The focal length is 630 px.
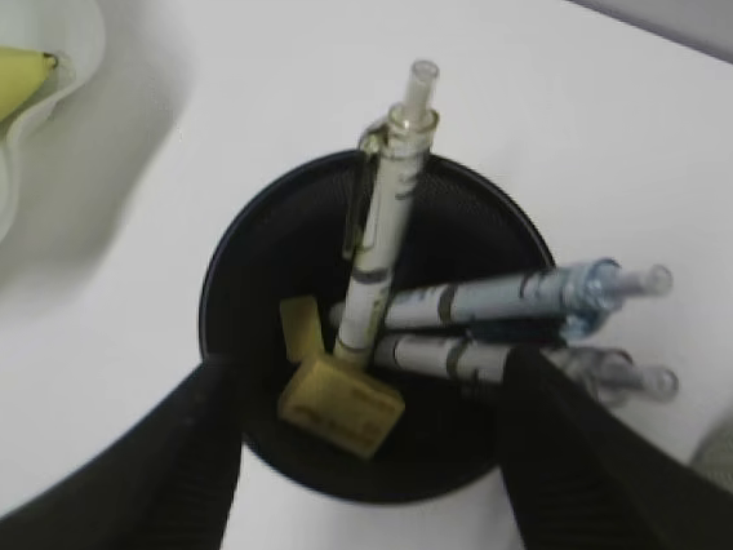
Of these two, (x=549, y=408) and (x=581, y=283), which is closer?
(x=549, y=408)

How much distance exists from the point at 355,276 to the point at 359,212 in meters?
0.022

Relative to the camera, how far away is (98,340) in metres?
0.240

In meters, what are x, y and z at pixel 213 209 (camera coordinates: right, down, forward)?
(-0.059, -0.025, 0.246)

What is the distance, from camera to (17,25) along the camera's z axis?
0.267 metres

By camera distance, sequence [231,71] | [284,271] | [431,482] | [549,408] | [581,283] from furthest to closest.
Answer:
[231,71]
[284,271]
[431,482]
[581,283]
[549,408]

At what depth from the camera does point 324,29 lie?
262mm

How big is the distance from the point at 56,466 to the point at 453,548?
0.479 ft

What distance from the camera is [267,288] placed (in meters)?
0.189

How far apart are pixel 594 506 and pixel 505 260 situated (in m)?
0.090

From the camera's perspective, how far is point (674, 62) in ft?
0.847

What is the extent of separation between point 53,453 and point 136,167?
110mm

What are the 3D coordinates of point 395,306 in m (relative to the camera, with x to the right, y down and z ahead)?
(0.009, 0.009, 0.188)

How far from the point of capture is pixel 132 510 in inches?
2.81

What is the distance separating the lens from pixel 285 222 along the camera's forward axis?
6.66 inches

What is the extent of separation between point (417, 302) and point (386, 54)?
0.128 metres

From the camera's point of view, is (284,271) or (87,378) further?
(87,378)

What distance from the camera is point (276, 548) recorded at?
0.753 feet

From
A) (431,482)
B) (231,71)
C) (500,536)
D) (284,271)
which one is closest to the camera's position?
(431,482)

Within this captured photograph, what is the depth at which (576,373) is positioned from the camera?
4.67 inches

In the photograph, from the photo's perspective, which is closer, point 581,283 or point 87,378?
point 581,283

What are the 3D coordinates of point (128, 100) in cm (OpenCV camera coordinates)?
(-9.5, -7.0, 25.5)

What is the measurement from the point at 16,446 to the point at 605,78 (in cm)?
26.6
